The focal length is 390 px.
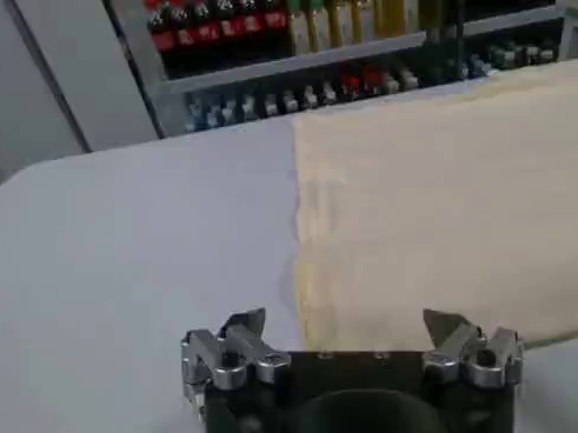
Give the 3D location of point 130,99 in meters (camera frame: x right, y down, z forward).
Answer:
(-0.773, -0.573, 1.978)

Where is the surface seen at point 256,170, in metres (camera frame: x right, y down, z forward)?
(-0.039, -0.057, 0.481)

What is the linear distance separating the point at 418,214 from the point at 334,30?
3.623 ft

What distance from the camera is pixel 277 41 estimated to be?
1.288m

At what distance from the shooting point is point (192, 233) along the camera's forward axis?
15.32 inches

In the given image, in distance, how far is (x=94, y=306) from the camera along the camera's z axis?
0.326 metres

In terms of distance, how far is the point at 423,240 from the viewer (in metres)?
0.308

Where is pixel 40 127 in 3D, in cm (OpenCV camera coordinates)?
(-122.0, -43.8, 202.5)

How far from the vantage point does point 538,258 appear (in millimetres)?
264

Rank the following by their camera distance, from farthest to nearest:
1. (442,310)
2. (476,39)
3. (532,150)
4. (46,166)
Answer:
(476,39) → (46,166) → (532,150) → (442,310)

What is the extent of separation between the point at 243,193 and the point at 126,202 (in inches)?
5.71

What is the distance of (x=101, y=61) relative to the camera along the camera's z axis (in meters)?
1.881

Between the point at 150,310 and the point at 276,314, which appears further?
the point at 150,310

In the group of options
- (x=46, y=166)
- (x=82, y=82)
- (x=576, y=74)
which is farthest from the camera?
(x=82, y=82)

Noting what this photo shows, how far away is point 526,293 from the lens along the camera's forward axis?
0.242m

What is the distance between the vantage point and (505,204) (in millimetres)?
325

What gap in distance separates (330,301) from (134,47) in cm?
119.9

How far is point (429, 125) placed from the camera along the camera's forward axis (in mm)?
490

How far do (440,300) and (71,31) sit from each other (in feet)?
6.832

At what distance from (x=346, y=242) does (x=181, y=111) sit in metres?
1.245

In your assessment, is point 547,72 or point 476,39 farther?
point 476,39

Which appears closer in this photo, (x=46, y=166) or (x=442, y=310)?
(x=442, y=310)

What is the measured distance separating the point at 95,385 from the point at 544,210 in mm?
360
